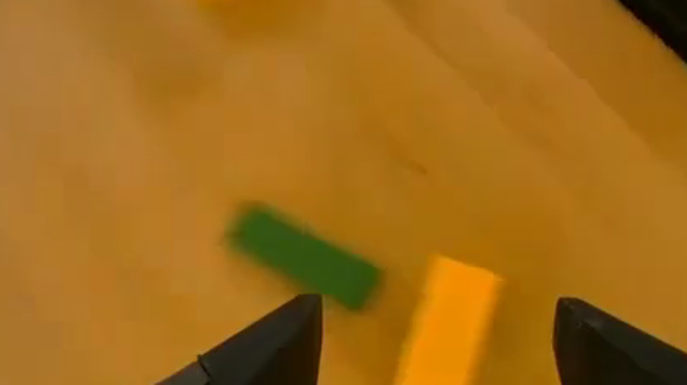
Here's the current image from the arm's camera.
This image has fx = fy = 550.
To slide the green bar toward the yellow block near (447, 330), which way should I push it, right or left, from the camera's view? right
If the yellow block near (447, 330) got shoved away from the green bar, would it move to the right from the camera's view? yes
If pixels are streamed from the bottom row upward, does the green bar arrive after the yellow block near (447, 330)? yes
